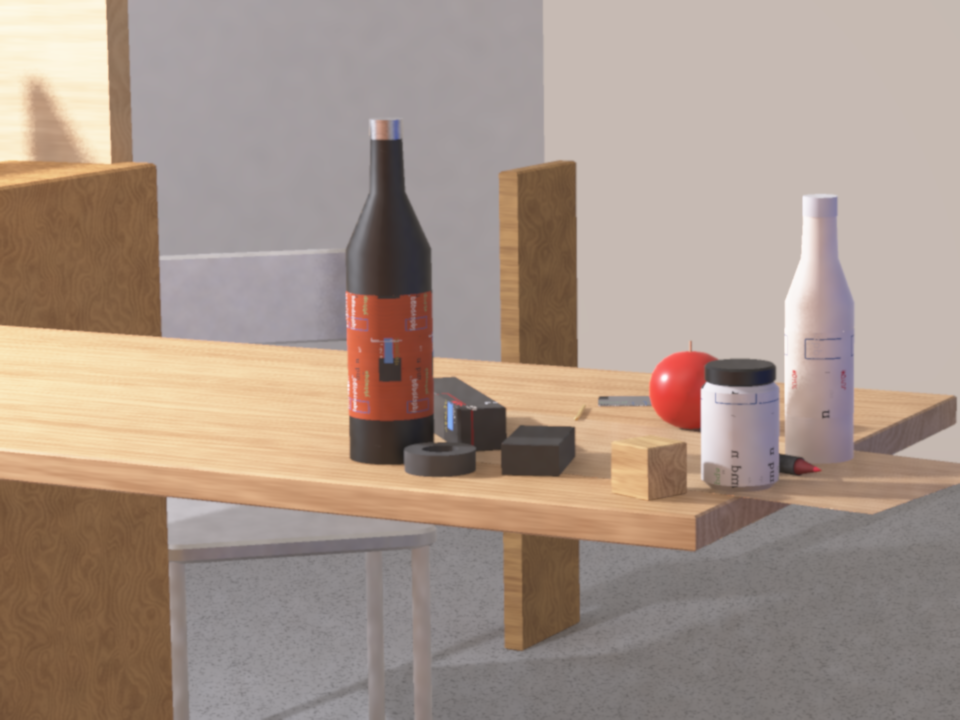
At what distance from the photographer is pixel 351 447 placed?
263.3cm

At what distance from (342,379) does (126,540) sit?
3.347 ft

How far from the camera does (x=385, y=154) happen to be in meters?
2.590

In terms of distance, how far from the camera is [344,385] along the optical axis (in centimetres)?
303.0

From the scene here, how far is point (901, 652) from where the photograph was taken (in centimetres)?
560.1

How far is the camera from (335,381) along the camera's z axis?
10.023 feet

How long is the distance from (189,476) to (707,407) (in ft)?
1.545

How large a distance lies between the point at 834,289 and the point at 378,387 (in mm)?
406

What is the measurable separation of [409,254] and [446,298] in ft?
16.338

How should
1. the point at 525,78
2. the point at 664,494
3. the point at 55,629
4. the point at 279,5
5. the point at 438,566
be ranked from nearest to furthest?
the point at 664,494, the point at 55,629, the point at 438,566, the point at 279,5, the point at 525,78

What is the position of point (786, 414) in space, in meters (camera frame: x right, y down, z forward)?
(0.269, 0.048, 2.609)

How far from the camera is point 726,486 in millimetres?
2474

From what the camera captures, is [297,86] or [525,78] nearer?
[297,86]

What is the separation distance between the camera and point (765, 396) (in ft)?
8.083

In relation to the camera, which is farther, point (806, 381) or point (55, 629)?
point (55, 629)

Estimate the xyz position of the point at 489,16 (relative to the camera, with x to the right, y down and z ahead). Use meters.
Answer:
(0.024, -0.883, 7.643)

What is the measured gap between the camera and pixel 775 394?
2.474m
